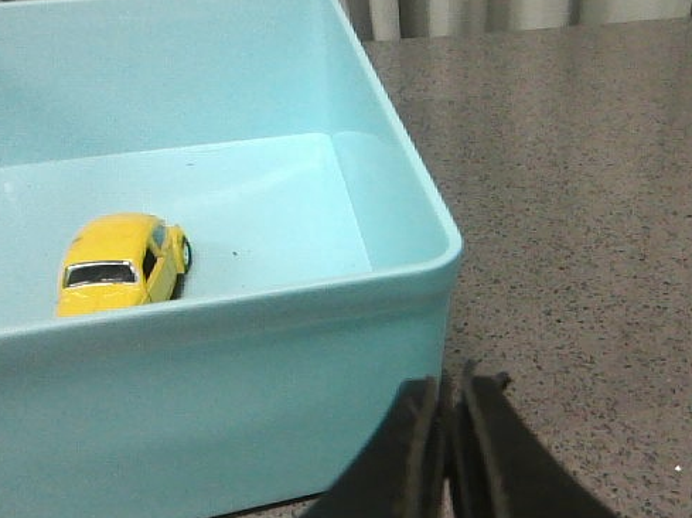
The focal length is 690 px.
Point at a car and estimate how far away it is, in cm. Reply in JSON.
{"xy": [126, 259], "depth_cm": 30.2}
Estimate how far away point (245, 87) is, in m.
0.451
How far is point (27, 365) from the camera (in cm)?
17.8
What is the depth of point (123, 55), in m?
0.422
